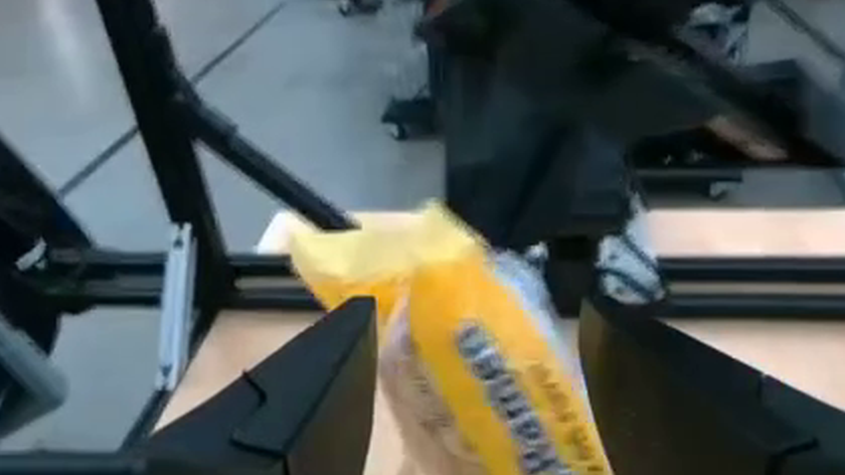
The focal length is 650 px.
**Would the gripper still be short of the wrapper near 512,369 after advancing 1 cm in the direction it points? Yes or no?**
yes

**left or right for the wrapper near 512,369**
right

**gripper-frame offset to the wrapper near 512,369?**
right: 1.2 cm, down: 3.0 cm, forward: 3.0 cm

